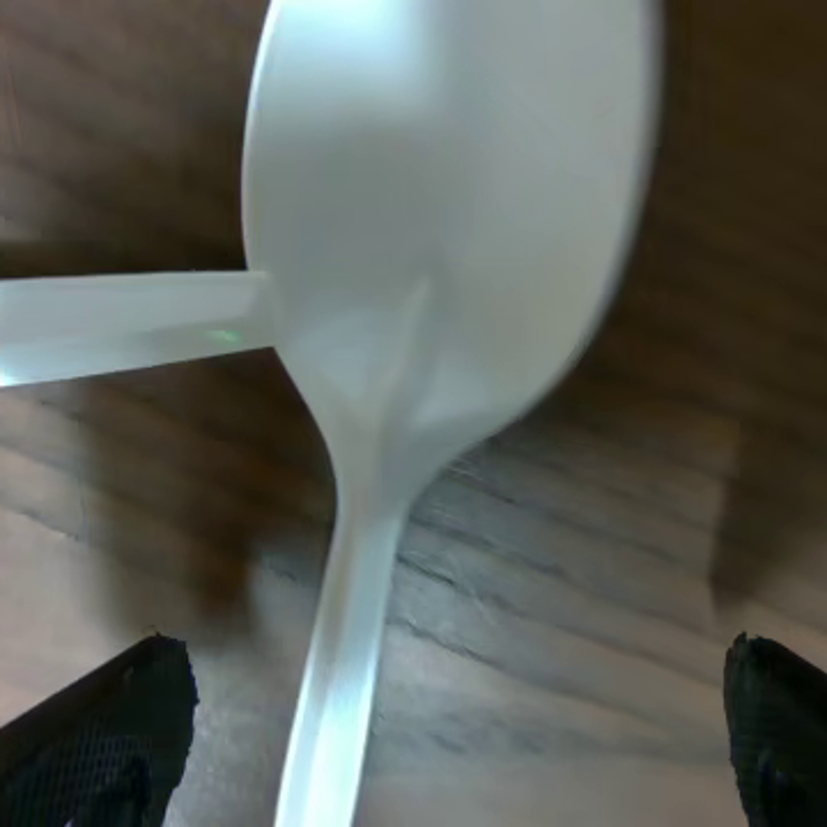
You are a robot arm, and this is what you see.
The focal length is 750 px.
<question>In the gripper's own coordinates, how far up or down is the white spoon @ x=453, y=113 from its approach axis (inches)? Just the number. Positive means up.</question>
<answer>2.6</answer>
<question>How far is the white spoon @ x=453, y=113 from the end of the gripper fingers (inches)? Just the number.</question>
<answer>2.6</answer>
